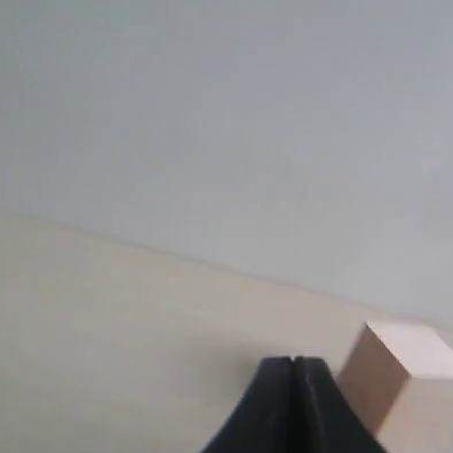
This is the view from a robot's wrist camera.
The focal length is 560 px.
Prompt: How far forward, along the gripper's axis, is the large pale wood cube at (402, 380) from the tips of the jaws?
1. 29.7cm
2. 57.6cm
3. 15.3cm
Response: 1

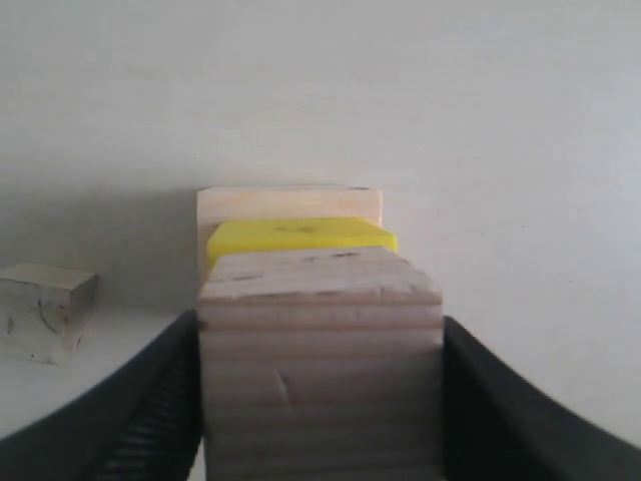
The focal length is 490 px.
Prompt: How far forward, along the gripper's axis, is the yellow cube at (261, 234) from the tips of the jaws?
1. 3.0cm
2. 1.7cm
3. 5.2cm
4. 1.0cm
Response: 3

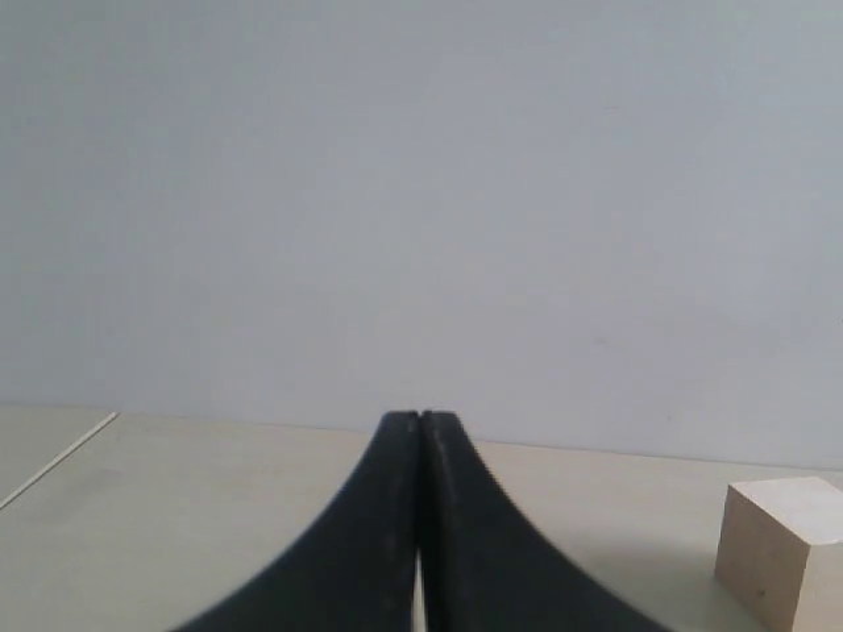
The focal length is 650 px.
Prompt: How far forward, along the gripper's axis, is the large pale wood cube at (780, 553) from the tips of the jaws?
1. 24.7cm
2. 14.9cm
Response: 1

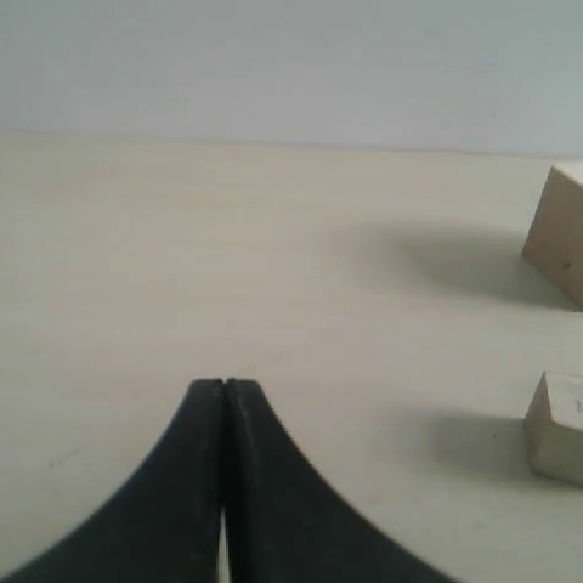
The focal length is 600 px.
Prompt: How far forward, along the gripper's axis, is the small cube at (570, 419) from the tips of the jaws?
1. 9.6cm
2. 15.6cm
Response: 2

